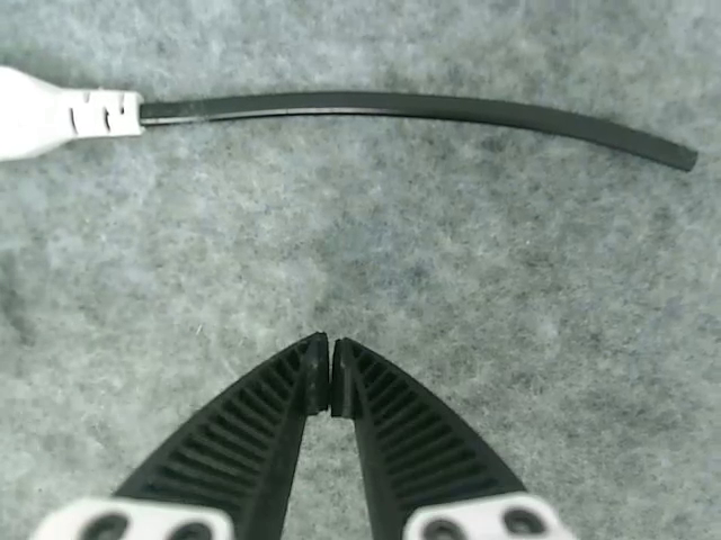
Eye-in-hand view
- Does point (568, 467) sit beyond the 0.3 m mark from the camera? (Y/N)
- N
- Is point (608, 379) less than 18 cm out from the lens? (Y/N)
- Y
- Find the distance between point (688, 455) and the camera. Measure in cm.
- 13.6 cm
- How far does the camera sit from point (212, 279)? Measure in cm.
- 12.9 cm
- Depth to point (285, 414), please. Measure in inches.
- 3.9 in
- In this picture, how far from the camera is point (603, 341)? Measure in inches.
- 5.2 in
